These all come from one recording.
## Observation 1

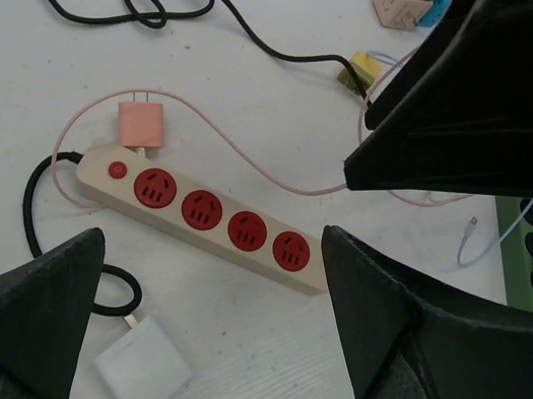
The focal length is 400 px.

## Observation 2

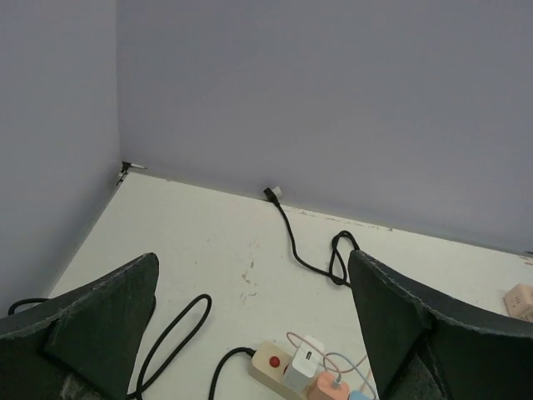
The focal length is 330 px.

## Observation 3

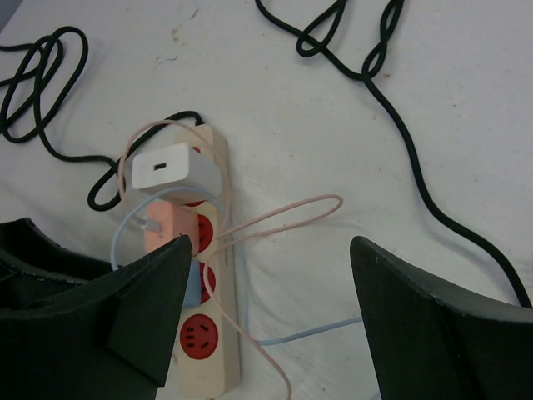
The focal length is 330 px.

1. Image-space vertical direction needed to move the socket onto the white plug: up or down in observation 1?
down
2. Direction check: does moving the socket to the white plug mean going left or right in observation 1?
left
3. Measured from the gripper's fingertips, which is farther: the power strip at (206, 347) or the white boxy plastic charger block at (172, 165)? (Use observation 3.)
power strip
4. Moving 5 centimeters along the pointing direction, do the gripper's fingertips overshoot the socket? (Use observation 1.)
no
